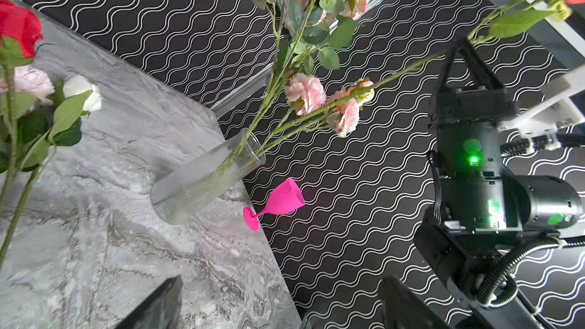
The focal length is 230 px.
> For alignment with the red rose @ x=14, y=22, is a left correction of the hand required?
Yep.
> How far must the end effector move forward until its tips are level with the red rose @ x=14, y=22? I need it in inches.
7.8 inches.
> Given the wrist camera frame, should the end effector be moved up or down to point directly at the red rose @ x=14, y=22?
Up.
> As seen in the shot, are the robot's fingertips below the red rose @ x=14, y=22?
Yep.
